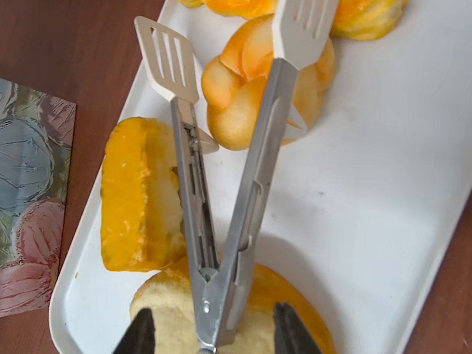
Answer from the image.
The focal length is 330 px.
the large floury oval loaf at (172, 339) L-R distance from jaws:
27 millimetres left
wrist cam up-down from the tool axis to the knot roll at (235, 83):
24 millimetres up
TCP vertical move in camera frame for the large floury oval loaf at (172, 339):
Down
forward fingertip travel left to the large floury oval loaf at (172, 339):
55 millimetres
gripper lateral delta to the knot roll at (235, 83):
10 millimetres right
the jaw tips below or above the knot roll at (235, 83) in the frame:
Below
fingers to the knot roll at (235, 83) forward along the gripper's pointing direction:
148 millimetres
